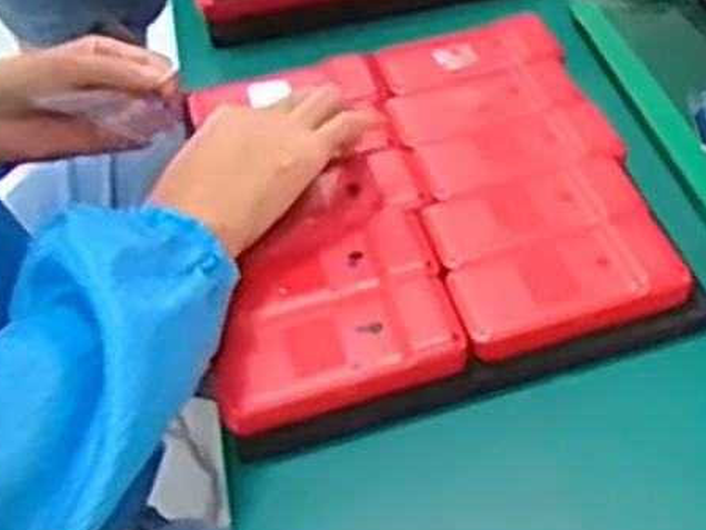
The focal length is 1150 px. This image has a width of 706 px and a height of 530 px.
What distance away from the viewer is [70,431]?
0.500 m

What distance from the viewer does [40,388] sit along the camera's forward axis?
506mm

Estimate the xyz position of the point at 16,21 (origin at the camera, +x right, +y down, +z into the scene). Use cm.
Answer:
(-35.3, -26.6, 145.4)

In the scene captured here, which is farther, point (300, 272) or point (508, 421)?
point (300, 272)

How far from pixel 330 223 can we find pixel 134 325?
0.580 ft

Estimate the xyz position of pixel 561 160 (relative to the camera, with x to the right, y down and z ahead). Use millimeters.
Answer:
(125, -64, 694)

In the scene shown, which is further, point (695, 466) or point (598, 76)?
point (598, 76)

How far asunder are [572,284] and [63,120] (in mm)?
339

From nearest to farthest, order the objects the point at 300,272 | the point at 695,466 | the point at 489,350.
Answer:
1. the point at 695,466
2. the point at 489,350
3. the point at 300,272

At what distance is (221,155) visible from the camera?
25.83 inches

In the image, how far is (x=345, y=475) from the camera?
1.863 feet

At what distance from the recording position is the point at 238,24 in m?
0.937

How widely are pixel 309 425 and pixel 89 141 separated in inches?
11.64

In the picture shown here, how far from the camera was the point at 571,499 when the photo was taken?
1.773 feet

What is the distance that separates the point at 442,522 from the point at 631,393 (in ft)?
0.377

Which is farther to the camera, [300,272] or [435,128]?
[435,128]

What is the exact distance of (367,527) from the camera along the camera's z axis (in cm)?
54.4

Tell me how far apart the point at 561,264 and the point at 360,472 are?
0.507 ft

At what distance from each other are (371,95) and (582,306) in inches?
10.29

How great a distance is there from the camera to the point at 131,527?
731 millimetres

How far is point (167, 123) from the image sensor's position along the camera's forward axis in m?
0.778

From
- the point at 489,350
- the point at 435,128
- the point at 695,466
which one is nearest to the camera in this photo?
the point at 695,466

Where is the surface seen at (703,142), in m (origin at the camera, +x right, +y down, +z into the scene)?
(0.211, -0.076, 0.683)
